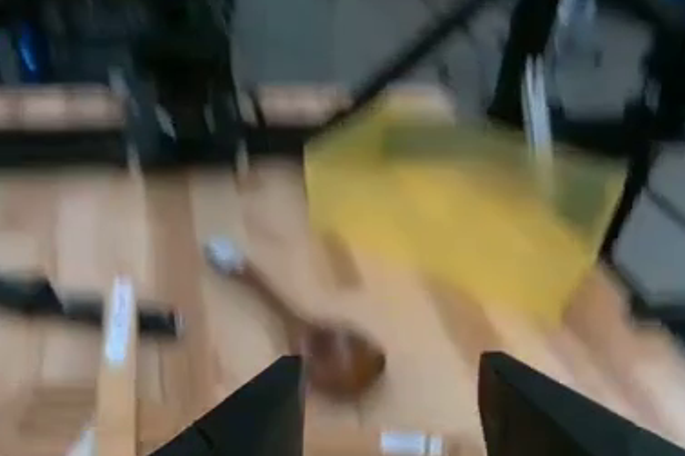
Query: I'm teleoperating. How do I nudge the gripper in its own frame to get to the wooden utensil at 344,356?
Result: Left 1.2 centimetres, down 13.4 centimetres, forward 27.0 centimetres
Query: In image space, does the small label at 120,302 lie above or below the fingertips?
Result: Above
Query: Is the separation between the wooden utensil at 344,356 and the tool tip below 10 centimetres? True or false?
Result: False
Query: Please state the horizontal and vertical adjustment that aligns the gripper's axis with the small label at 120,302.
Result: Left 17.8 centimetres, down 10.9 centimetres
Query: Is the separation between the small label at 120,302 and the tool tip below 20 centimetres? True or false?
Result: False
